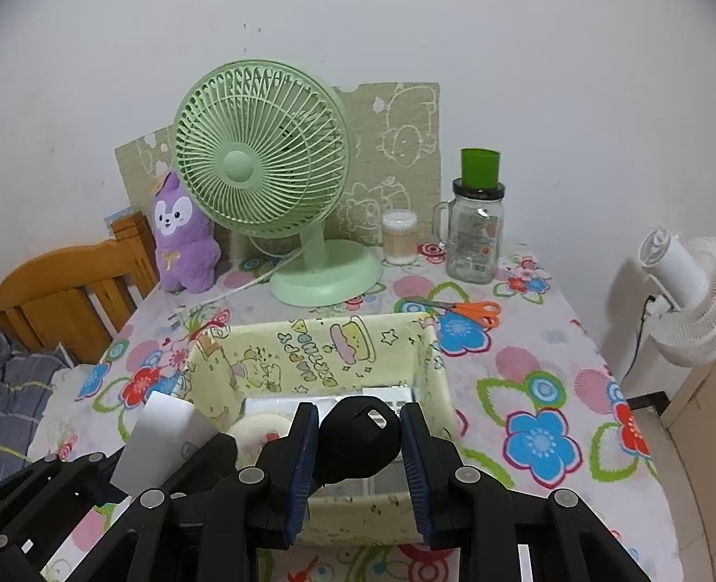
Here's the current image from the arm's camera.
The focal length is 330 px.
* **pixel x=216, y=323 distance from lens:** 442 millimeters
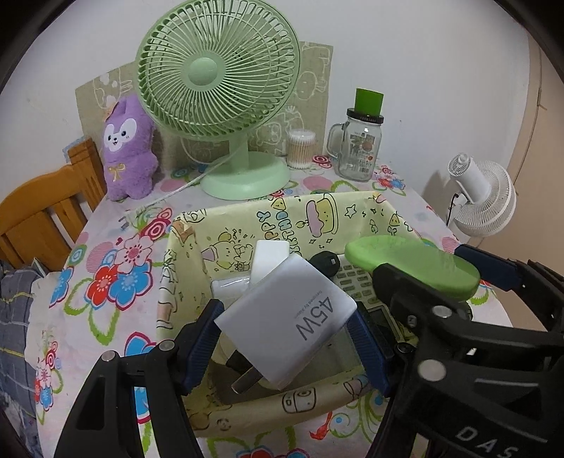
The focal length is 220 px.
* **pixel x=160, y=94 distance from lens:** 189 millimeters
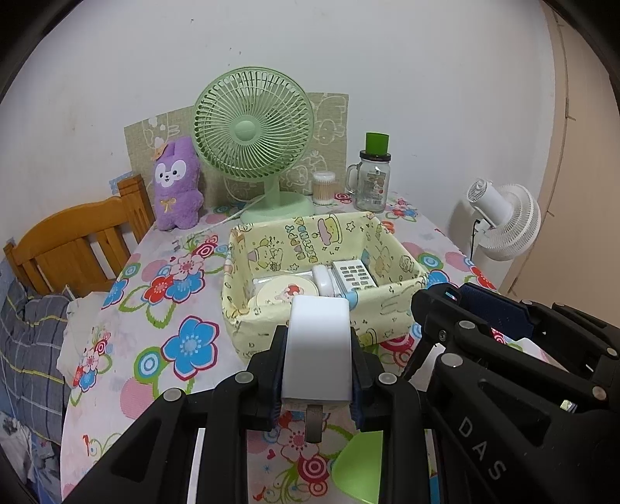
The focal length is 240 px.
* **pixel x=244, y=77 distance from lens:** 272 millimeters
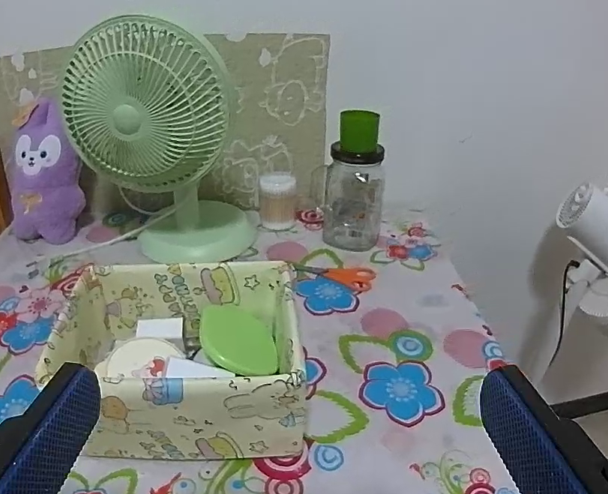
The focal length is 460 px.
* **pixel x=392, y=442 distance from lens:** 363 millimeters
